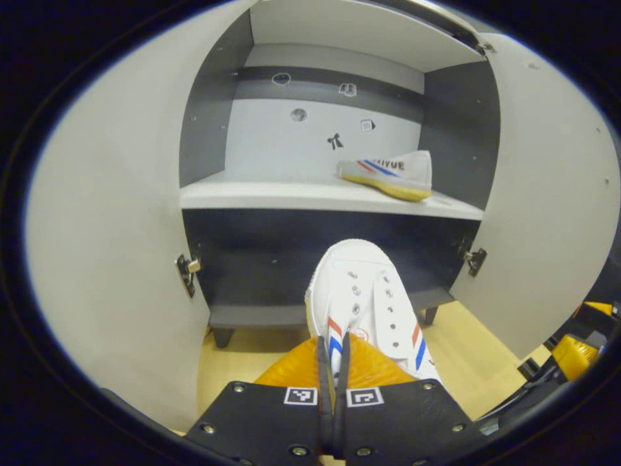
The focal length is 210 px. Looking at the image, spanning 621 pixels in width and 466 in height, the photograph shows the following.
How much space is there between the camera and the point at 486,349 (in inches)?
9.97

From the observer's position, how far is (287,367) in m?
0.082

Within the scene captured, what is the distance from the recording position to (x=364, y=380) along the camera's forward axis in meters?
0.069

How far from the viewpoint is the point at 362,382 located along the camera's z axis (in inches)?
2.66

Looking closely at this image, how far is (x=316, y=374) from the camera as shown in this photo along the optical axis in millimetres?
76

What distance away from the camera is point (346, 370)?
0.078 metres

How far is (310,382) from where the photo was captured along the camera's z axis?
7.0 cm

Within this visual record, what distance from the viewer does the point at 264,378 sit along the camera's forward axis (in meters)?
0.073

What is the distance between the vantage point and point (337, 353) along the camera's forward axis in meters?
0.097
